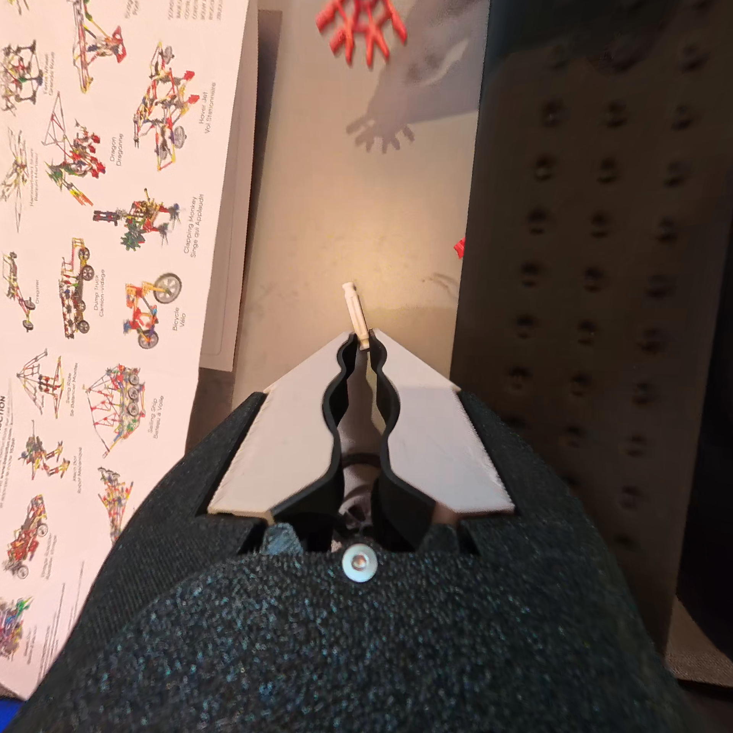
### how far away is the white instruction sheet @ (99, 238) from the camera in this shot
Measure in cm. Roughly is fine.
14

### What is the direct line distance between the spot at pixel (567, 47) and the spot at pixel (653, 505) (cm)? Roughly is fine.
19

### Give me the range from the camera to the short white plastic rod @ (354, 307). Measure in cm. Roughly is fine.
15

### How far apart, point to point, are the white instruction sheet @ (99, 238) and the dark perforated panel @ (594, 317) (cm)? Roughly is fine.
22

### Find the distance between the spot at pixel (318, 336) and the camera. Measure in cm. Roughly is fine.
16

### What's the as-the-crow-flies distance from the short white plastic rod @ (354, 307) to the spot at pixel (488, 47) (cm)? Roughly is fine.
13

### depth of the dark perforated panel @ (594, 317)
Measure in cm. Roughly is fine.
12

